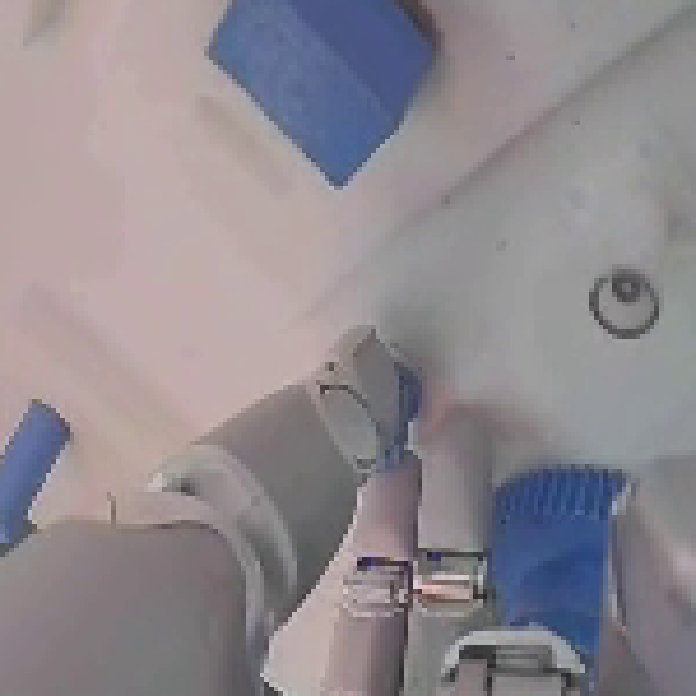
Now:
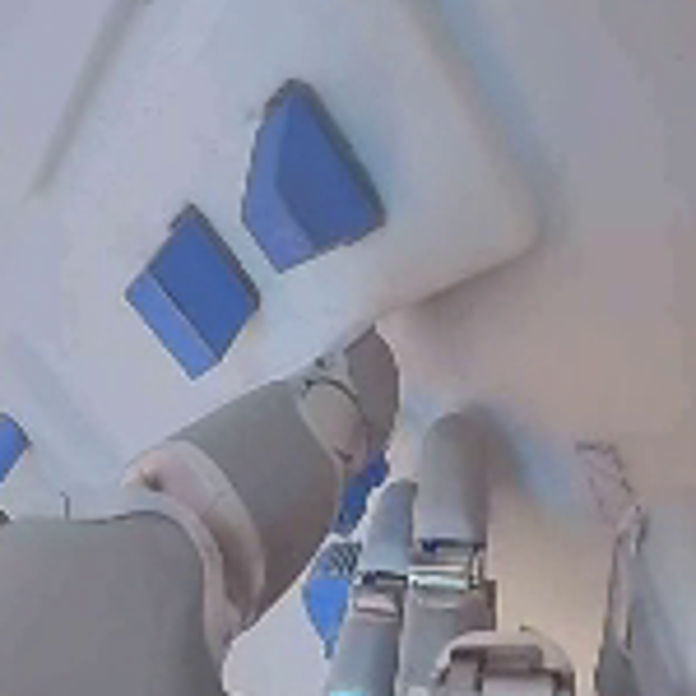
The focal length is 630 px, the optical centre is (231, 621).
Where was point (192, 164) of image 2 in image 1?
out of view
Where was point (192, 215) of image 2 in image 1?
out of view
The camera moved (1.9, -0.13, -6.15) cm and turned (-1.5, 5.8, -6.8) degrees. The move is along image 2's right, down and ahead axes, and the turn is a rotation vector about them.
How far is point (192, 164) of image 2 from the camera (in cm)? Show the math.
In image 1: out of view, so can't triangulate
Estimated depth ≈ 11.1 cm
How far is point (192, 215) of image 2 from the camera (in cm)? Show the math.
In image 1: out of view, so can't triangulate
Estimated depth ≈ 11.6 cm
